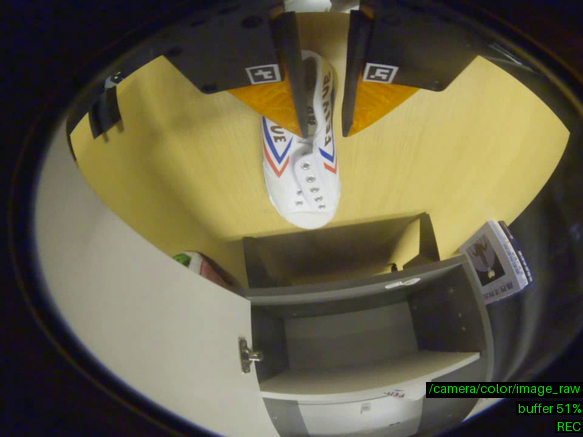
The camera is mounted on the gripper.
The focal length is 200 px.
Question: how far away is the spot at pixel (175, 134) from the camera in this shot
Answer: 195 mm

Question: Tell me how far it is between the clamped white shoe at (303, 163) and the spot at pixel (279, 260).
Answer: 330 mm

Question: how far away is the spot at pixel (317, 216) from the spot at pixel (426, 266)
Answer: 185 mm

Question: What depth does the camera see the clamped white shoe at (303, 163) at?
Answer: 172 mm

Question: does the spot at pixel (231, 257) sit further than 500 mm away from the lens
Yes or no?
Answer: No

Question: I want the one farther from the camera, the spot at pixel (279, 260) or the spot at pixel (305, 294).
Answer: The spot at pixel (279, 260)

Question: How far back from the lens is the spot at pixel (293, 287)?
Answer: 270 mm

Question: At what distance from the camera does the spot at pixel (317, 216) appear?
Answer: 235 mm

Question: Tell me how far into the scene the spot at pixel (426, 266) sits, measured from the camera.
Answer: 235 mm

